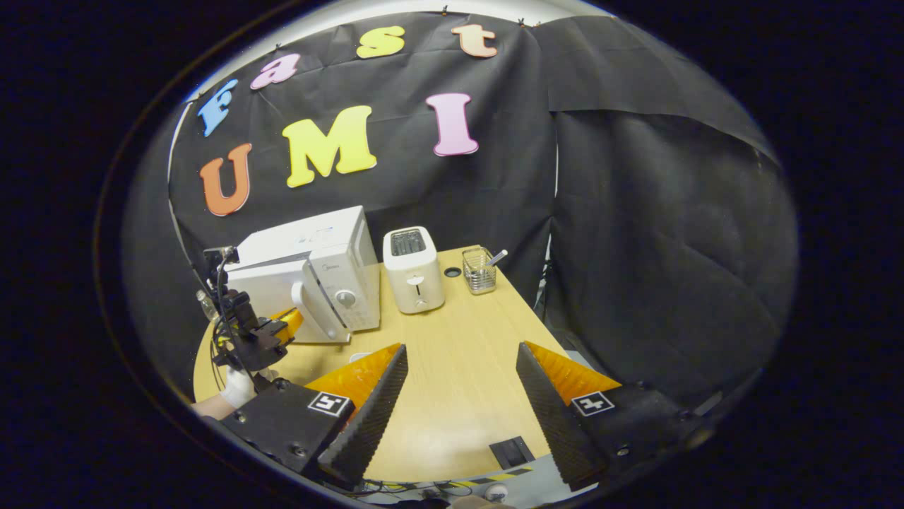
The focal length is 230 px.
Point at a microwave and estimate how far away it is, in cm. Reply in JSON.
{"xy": [308, 269], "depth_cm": 35.8}
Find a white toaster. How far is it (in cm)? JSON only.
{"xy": [409, 249], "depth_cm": 53.7}
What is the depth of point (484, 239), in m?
0.944
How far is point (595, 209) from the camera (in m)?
0.683
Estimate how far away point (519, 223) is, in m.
0.936
